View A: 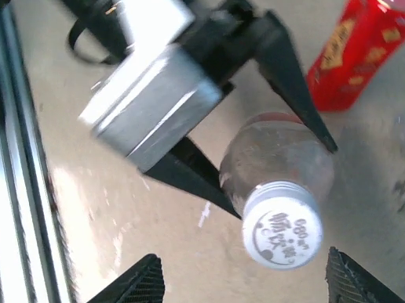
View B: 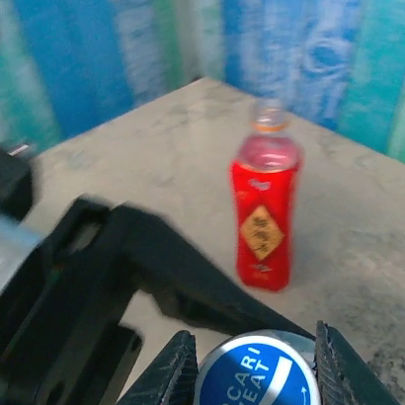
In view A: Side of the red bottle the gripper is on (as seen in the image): left
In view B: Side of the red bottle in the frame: right.
